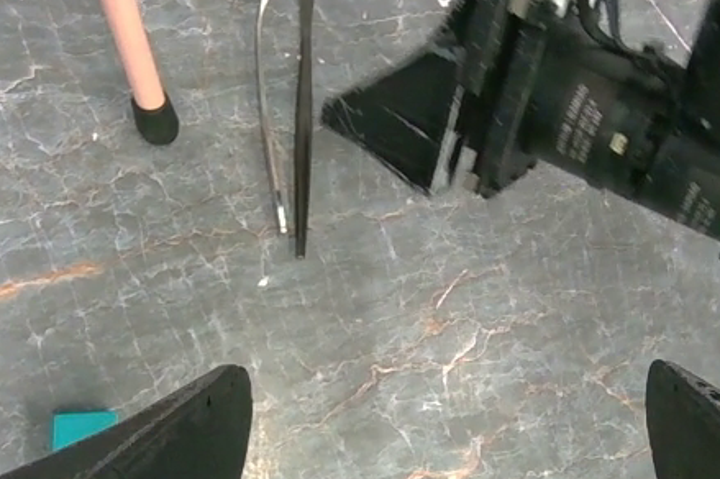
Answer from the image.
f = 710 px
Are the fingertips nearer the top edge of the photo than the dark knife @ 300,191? No.
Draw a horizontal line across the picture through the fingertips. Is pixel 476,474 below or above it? Below.
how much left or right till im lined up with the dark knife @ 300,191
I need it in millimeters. Left 81 mm.
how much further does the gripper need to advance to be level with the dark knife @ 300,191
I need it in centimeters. 21.1 cm.
